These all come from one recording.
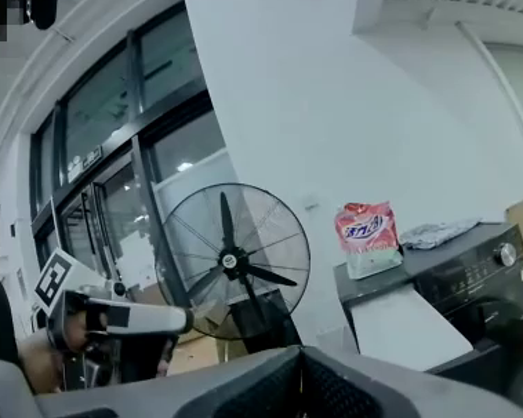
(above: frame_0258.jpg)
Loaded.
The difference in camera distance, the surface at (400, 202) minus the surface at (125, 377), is thirty-seven inches.
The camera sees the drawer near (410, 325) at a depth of twelve inches.
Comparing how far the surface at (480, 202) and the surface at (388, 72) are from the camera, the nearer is the surface at (480, 202).
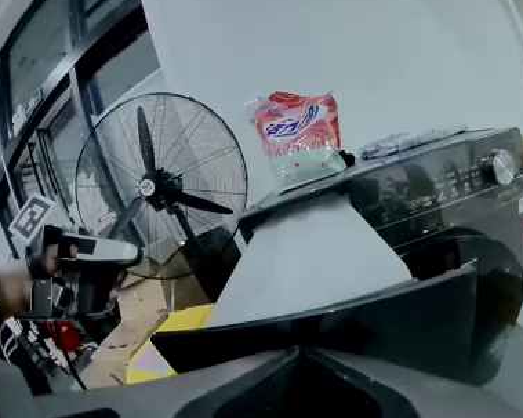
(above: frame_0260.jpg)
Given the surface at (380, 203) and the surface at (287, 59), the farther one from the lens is the surface at (287, 59).
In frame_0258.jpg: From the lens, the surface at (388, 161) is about forty-six inches away.
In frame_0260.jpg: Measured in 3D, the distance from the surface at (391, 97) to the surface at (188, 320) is fifty-five inches.
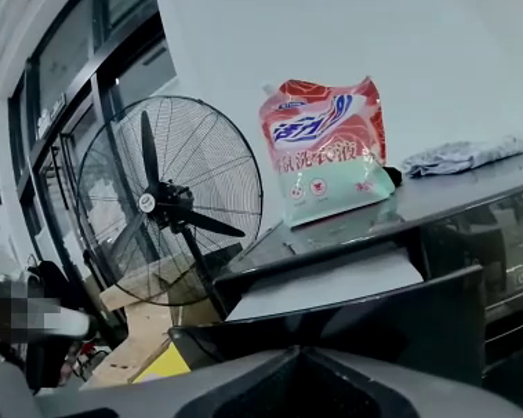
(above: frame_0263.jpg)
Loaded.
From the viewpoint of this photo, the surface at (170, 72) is fifty-seven inches away.
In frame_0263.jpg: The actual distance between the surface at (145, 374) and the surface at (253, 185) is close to thirty inches.
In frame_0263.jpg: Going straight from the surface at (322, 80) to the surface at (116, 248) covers forty-three inches.
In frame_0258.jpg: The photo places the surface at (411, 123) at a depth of forty-six inches.
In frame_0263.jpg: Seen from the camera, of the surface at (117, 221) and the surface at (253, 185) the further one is the surface at (117, 221).
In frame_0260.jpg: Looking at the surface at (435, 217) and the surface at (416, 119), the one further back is the surface at (416, 119).
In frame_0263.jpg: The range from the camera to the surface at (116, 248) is thirty inches.
